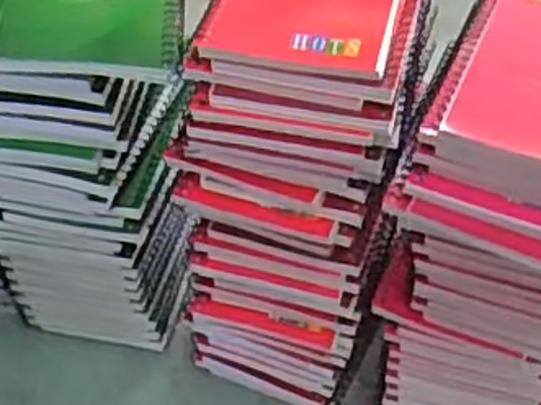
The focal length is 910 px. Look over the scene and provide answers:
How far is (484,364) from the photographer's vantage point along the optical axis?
46.7cm

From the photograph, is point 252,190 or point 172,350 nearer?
point 252,190

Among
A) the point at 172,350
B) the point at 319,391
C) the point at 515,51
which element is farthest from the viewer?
the point at 172,350

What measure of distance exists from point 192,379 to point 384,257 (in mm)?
170

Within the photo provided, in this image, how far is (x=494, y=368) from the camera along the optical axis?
1.526ft

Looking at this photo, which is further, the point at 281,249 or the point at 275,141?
the point at 281,249

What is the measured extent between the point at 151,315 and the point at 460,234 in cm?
23.5

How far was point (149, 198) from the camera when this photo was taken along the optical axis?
49.5 centimetres

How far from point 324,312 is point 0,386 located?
228mm

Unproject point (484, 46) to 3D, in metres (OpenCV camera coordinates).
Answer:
(0.097, -0.070, 0.410)

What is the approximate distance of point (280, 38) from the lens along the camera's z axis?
1.318 ft

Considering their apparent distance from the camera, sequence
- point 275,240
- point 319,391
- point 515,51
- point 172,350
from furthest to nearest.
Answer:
point 172,350 → point 319,391 → point 275,240 → point 515,51

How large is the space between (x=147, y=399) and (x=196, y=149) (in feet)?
0.67

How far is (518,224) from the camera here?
37.8 centimetres

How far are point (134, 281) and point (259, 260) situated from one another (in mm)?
97

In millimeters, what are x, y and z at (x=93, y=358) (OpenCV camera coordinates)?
(-114, 101, 591)

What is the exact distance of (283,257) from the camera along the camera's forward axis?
0.47m

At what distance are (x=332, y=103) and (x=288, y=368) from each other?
19.7 centimetres

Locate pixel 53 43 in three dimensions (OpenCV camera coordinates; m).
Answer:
(-0.101, -0.074, 0.427)

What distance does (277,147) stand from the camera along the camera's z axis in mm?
417

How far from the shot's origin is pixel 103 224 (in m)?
0.50

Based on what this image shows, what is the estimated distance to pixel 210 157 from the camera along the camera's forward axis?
43.2 centimetres

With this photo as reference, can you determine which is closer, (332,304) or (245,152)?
(245,152)
